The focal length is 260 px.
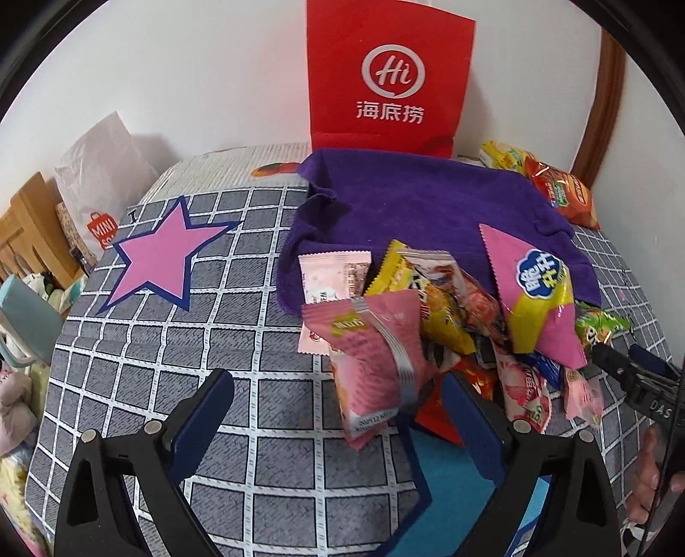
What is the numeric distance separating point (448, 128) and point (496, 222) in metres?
0.166

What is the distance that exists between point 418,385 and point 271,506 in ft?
0.368

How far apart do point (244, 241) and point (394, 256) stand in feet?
0.525

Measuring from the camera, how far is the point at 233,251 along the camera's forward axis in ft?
0.802

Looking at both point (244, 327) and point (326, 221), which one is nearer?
point (244, 327)

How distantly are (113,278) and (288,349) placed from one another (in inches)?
9.27

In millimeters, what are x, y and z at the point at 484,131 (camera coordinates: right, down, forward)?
(310, -349, 408)

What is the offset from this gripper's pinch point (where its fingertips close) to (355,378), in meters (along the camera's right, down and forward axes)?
(0.010, 0.009, 0.008)

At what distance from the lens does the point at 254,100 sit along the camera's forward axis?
1.172ft

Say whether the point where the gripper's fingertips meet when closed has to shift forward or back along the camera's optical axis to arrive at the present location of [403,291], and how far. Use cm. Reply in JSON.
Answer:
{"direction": "forward", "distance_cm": 2.8}

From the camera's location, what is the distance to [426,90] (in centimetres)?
26.6

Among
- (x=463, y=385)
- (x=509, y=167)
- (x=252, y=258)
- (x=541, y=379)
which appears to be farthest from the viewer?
(x=509, y=167)

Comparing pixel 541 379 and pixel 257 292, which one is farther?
pixel 257 292

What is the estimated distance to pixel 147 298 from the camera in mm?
207

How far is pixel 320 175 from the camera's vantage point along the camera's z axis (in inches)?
11.31

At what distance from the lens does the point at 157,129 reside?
35.5 cm

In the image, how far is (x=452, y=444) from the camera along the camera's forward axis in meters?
0.142

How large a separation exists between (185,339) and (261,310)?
0.069 m

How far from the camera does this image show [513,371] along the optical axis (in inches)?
6.18

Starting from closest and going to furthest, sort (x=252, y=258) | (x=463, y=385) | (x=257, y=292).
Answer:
(x=463, y=385) < (x=257, y=292) < (x=252, y=258)

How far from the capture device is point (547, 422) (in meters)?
0.138

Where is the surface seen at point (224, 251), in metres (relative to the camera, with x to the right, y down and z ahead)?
(-0.114, -0.046, 0.244)

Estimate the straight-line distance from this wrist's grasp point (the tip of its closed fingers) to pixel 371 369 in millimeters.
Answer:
18

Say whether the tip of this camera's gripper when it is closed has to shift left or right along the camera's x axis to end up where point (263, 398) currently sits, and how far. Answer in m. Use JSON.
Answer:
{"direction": "left", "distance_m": 0.049}

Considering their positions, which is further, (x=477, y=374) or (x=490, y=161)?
(x=490, y=161)

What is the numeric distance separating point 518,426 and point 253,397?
0.153m

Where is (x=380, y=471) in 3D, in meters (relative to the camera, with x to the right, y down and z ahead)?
(0.026, 0.105, 0.132)
